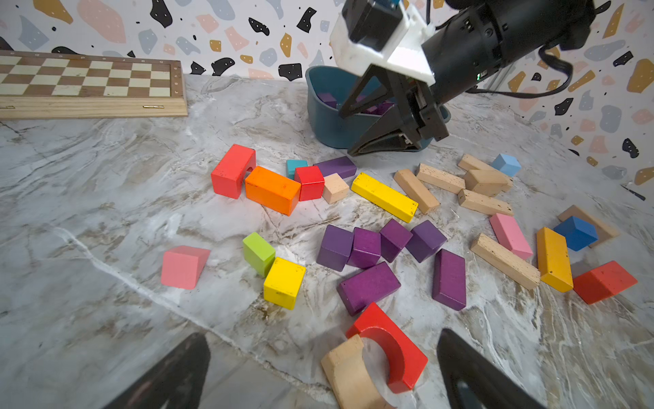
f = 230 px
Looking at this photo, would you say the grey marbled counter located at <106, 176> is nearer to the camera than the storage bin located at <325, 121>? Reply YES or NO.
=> YES
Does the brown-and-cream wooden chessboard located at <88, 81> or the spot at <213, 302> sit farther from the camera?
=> The farther one is the brown-and-cream wooden chessboard located at <88, 81>.
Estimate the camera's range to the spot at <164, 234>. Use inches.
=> About 9.1in from the camera.
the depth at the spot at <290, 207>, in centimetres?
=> About 26.4cm from the camera.
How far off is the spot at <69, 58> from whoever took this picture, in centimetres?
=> The camera is 33.9cm from the spot at <69, 58>.
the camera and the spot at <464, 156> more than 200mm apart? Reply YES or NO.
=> YES
